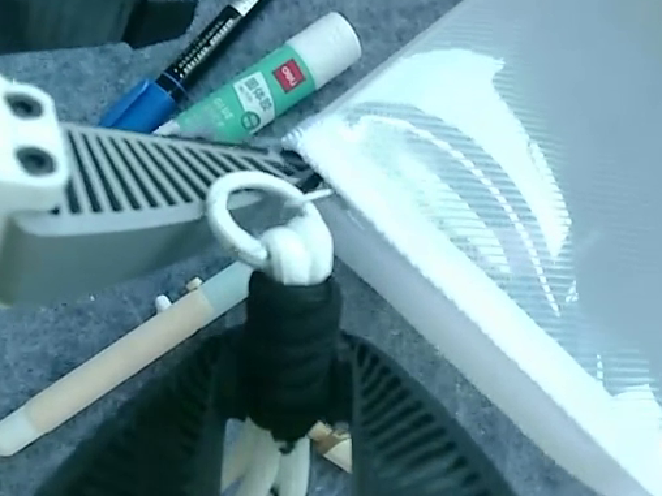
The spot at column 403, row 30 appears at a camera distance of 22.9 centimetres.
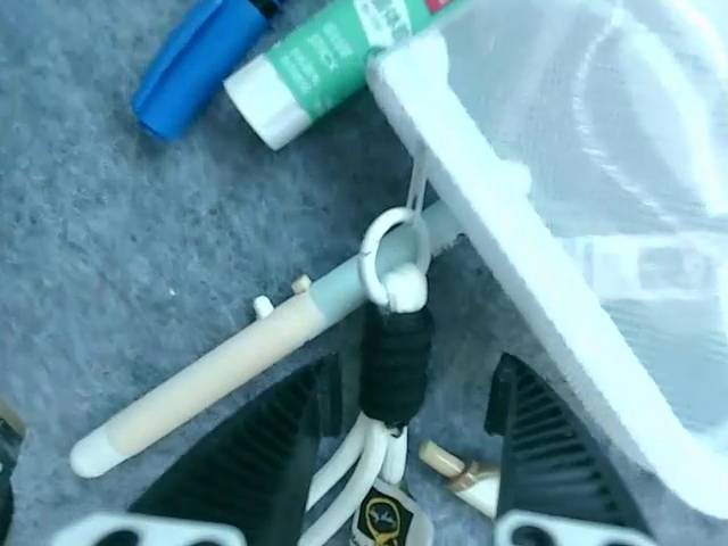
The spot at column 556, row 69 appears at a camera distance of 13.4 centimetres.
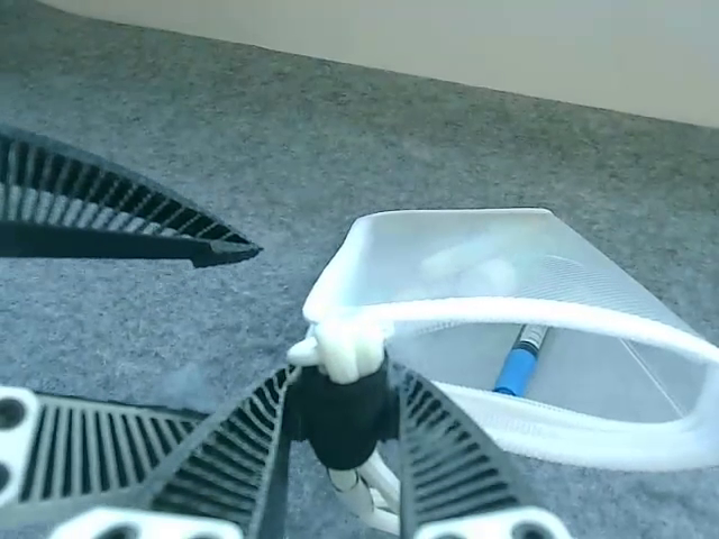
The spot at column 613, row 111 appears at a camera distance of 45.2 centimetres.
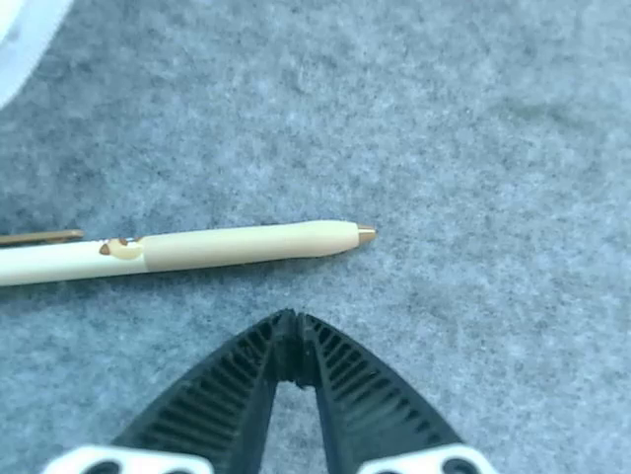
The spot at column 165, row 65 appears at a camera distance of 14.6 centimetres.
